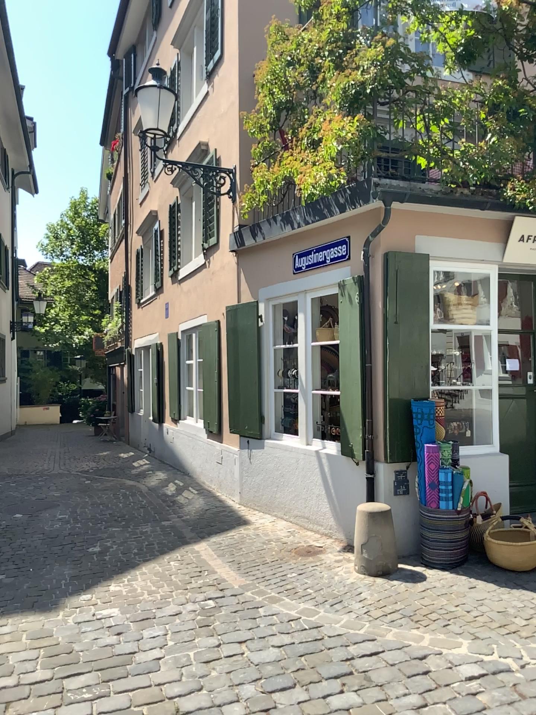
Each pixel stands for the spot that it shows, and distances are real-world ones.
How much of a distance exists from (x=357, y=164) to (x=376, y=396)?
1922 millimetres

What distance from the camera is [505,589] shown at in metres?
4.08

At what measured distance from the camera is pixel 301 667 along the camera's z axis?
310 centimetres

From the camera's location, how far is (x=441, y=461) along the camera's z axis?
4566mm

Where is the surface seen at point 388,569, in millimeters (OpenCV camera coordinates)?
(876, 1579, 4379)

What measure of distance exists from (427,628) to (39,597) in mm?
2666

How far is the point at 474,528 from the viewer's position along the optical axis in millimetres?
4559

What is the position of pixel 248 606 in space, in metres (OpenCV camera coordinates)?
(-0.13, 1.63, 3.86)

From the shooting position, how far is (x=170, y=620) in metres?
3.72

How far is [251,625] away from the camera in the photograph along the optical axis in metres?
3.59

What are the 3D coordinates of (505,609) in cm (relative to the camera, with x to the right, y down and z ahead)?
(148, 159, 373)

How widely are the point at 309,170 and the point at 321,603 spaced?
326cm

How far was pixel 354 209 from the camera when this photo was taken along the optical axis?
16.3 ft

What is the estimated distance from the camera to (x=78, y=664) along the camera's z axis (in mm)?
3223

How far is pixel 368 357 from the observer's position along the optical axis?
490cm
